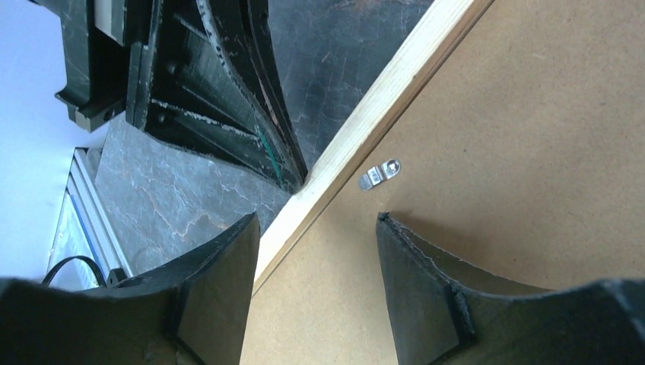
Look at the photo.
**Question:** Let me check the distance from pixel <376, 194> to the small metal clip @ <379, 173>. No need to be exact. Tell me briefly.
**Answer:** Straight-line distance, pixel <376, 194> to the small metal clip @ <379, 173>: 1 cm.

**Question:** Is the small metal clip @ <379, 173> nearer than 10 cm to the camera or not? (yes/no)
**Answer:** no

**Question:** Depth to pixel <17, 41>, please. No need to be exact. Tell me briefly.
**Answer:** Pixel <17, 41> is at a depth of 36 cm.

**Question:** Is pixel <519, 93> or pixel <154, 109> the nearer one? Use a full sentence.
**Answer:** Between pixel <519, 93> and pixel <154, 109>, the one that comes first in depth is pixel <519, 93>.

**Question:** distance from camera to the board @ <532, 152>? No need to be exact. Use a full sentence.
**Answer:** The distance between the camera and the board @ <532, 152> comes out to 12 cm.

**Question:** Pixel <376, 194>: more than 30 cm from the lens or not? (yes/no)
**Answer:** no

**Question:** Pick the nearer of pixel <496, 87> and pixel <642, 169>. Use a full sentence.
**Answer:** In the comparison between pixel <496, 87> and pixel <642, 169>, the closer to the camera is pixel <642, 169>.

